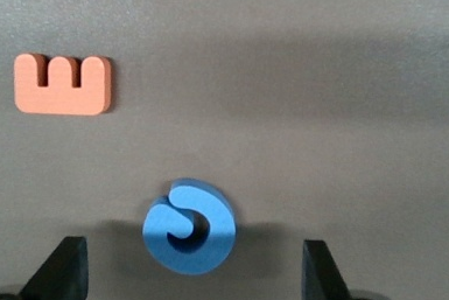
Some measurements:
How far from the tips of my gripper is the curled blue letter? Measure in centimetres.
0.9 cm.
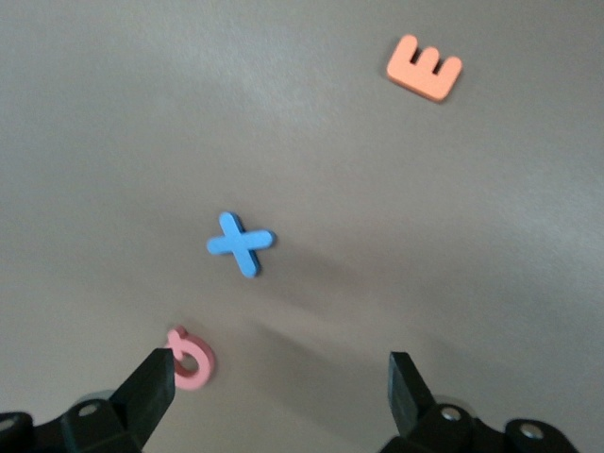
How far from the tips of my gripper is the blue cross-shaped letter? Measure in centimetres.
7.3 cm.
